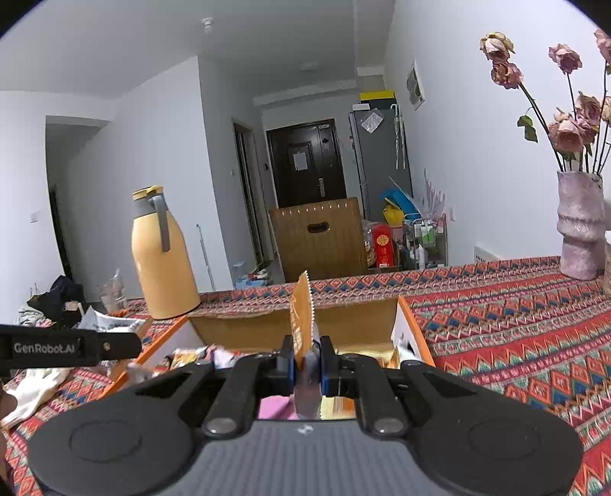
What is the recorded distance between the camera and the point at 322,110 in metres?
4.26

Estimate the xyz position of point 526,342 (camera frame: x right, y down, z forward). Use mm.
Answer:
(309, 94, 303)

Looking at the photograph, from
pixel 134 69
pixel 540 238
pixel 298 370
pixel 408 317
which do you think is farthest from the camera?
pixel 134 69

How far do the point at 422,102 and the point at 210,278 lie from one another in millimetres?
2667

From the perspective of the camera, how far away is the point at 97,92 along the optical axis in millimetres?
2126

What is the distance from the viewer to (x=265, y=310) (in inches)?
23.55

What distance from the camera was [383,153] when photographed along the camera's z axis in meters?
2.78

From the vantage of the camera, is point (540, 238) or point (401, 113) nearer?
point (540, 238)

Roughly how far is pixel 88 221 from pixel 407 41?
13.791 feet

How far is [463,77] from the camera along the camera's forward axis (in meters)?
1.01

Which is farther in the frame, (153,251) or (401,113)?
(401,113)

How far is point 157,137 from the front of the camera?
8.382ft

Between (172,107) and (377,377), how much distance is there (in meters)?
3.34

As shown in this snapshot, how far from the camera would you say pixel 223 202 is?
2.94 m

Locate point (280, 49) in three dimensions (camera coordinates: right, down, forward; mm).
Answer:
(-311, -2672, 2575)

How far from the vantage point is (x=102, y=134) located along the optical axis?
260.1 cm

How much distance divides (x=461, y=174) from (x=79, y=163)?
436.5cm
